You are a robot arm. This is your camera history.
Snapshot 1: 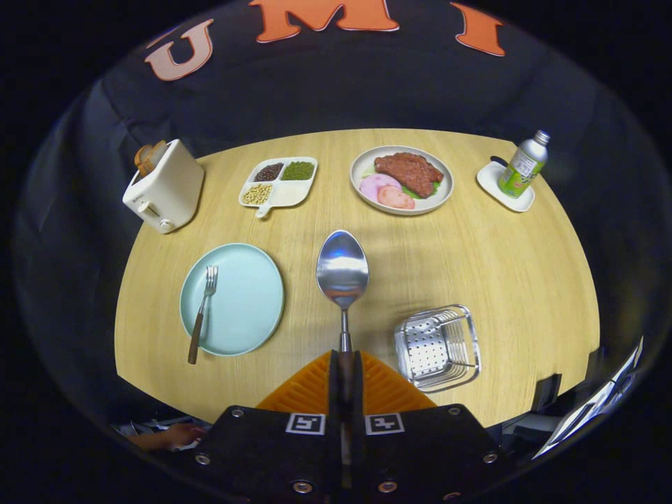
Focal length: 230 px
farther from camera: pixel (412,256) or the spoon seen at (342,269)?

pixel (412,256)

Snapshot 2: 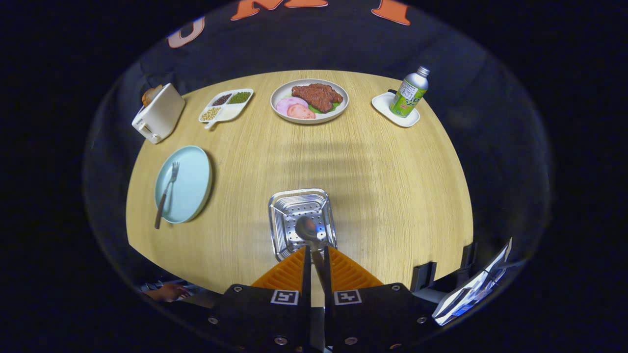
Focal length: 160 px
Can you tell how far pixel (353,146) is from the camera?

34.4cm

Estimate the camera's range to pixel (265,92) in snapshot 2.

41.8cm

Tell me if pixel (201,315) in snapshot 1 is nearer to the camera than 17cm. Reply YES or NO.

NO

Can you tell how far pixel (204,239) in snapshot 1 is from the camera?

44.3cm

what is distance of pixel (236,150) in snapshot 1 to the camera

62.8cm

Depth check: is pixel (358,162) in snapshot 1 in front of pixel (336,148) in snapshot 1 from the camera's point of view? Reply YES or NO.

YES

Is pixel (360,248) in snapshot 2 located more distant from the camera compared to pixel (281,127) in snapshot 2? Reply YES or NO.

NO

